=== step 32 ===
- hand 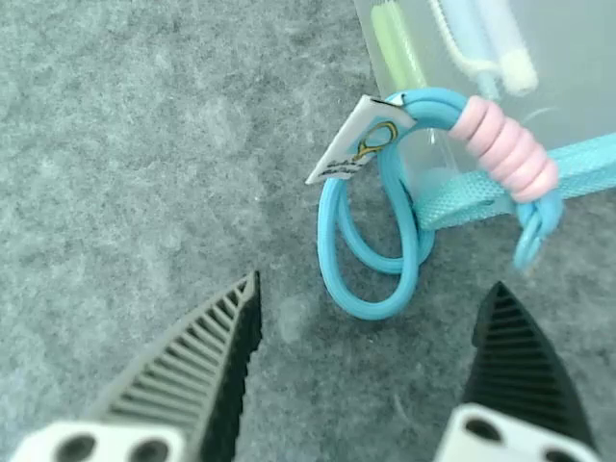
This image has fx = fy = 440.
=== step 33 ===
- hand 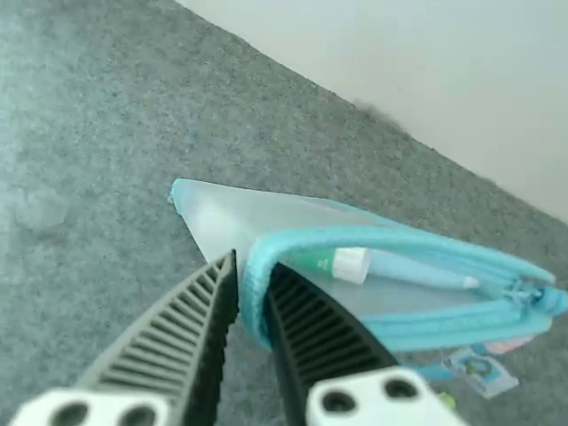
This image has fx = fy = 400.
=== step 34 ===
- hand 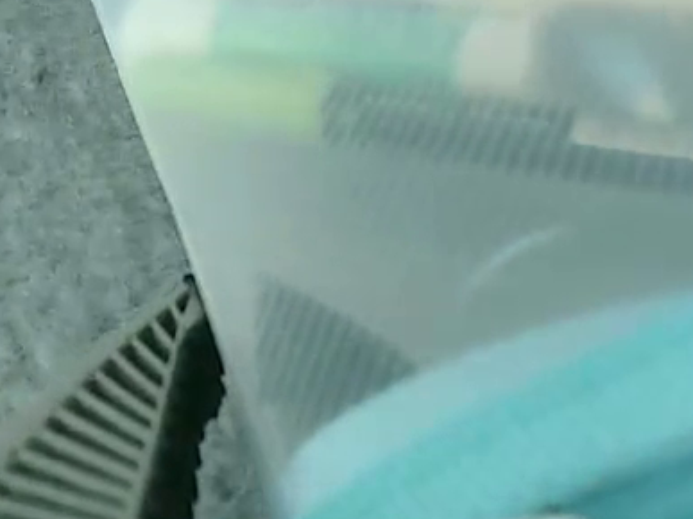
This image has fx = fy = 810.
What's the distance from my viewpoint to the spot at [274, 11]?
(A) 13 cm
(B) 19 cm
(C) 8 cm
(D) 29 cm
B
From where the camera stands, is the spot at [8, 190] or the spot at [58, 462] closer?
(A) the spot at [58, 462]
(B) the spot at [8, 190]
A
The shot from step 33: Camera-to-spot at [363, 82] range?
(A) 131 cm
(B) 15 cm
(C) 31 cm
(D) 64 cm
C
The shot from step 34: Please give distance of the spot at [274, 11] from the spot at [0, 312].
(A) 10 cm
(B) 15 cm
A
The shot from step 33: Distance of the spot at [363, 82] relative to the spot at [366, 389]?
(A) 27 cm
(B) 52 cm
A
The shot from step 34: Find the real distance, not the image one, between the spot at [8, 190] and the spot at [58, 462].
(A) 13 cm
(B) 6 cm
A
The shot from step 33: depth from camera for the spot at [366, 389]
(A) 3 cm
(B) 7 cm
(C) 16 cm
B
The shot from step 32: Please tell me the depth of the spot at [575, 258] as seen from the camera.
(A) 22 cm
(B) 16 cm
B
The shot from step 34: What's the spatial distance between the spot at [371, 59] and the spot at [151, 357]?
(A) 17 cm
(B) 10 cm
B
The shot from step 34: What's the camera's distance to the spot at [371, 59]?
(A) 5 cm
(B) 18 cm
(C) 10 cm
B
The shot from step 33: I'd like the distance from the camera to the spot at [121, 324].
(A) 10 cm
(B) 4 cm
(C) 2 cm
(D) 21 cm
D
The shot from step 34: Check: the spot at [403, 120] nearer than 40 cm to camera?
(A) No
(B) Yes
B
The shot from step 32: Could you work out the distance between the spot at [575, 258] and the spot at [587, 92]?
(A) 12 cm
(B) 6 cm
B
